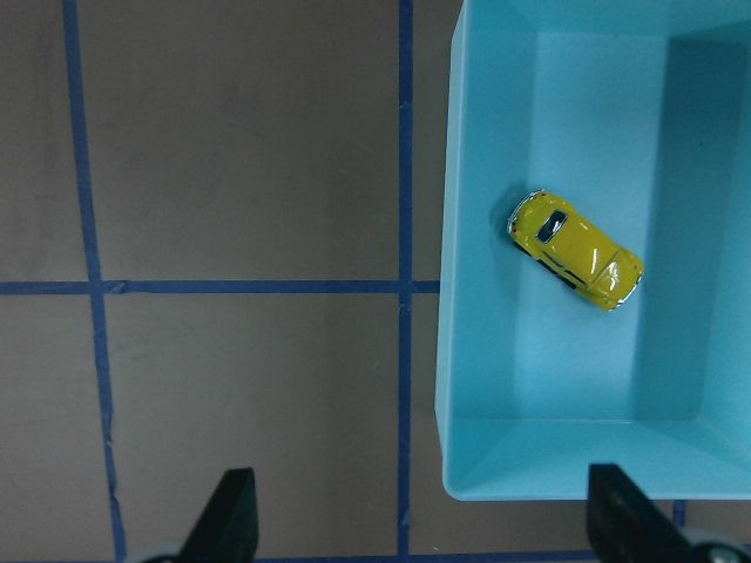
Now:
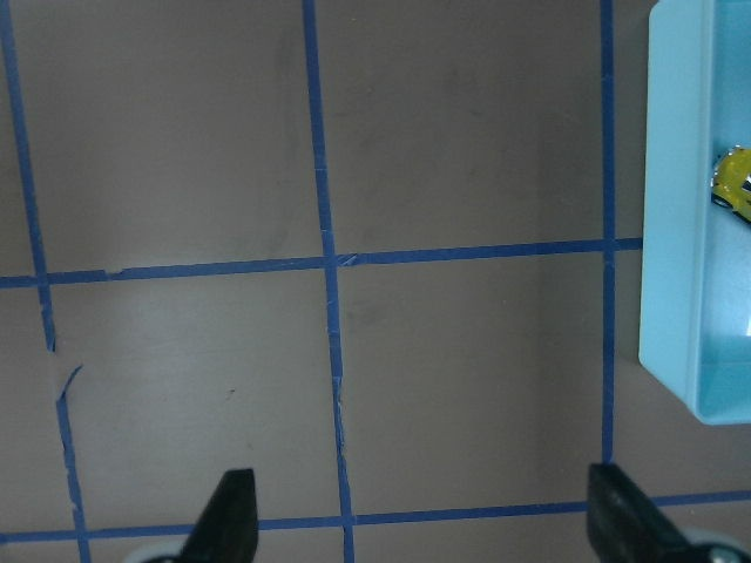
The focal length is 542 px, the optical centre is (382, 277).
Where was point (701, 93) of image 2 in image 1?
[460, 135]
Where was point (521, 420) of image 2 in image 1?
[310, 468]
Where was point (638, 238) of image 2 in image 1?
[436, 281]
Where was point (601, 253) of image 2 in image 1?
[396, 296]
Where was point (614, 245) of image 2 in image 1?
[410, 287]
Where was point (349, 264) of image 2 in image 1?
[117, 291]
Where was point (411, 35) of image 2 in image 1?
[185, 43]
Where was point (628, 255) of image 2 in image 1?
[425, 298]
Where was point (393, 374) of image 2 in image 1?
[169, 413]
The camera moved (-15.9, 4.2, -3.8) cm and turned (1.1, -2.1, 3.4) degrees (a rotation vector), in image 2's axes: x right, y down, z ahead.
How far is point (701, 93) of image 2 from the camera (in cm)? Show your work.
Same point in image 1: (460, 135)
Lens distortion: small
Without the rotation = (460, 135) rotated by (-1.1, 2.1, -3.4) degrees = (472, 140)
Shift in x = 472 - 701 = -229 px
Pixels from centre = 472 - 382 = 90 px
Depth = (focal length * move right - pixels from centre * move ahead) / shift = (542 * (-15.9) - 90 * (-3.8)) / (-229) = (-8617.8 - (-342)) / (-229) = -8275.8 / (-229) = 36.1 cm
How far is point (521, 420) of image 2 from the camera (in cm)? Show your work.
Same point in image 1: (310, 468)
Lens distortion: small
Without the rotation = (310, 468) rotated by (-1.1, 2.1, -3.4) degrees = (341, 482)
Shift in x = 341 - 521 = -180 px
Pixels from centre = 341 - 382 = -41 px
Depth = (focal length * move right - pixels from centre * move ahead) / shift = (542 * (-15.9) - (-41) * (-3.8)) / (-180) = (-8617.8 - 155.8) / (-180) = -8773.6 / (-180) = 48.7 cm
